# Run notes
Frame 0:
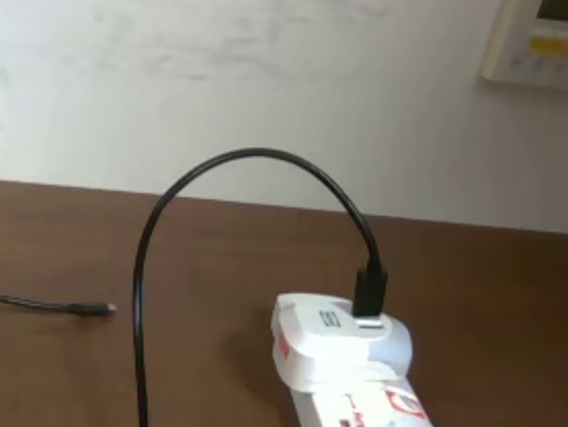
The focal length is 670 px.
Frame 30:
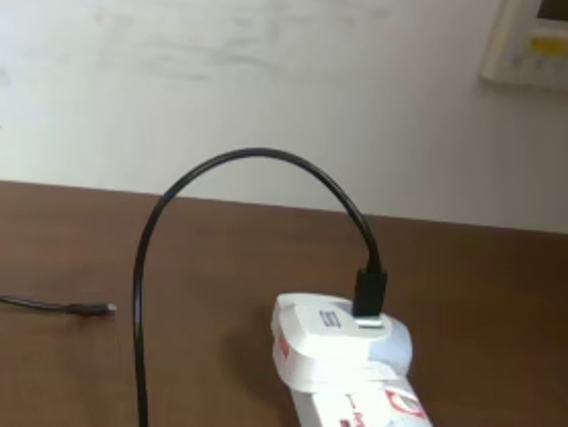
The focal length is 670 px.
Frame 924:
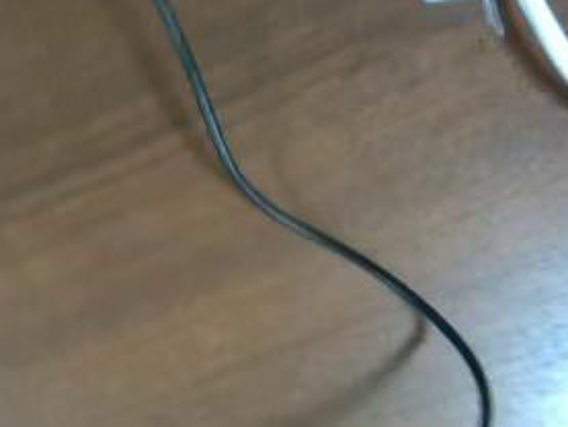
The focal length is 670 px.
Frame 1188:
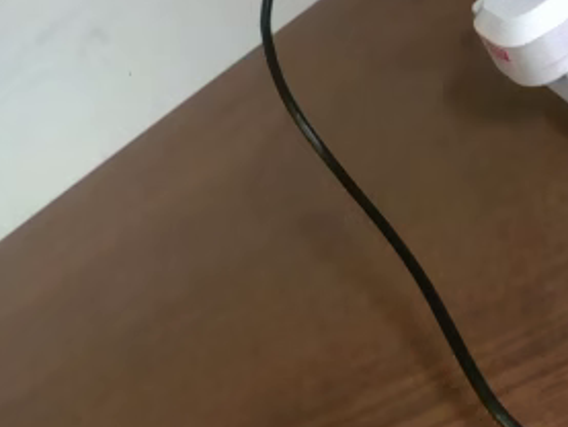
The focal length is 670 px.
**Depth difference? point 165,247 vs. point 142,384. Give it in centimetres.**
9.2 centimetres

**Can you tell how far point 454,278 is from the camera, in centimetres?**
31.0 centimetres

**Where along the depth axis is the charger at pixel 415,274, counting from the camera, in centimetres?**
30.0 centimetres

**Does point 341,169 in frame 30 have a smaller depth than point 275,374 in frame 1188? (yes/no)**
no

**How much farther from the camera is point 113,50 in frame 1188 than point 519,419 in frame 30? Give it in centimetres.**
14.7 centimetres

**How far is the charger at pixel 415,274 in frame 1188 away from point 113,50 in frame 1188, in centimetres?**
38.2 centimetres

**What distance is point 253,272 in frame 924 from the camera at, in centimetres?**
29.5 centimetres

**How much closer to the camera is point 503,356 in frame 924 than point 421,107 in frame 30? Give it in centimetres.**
34.0 centimetres

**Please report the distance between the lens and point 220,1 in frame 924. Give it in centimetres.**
28.5 centimetres

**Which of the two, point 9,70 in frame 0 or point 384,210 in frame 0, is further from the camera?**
point 384,210 in frame 0

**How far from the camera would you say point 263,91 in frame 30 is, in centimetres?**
60.6 centimetres

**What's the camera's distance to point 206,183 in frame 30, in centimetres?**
63.1 centimetres

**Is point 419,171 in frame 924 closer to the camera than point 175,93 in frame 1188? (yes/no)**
yes

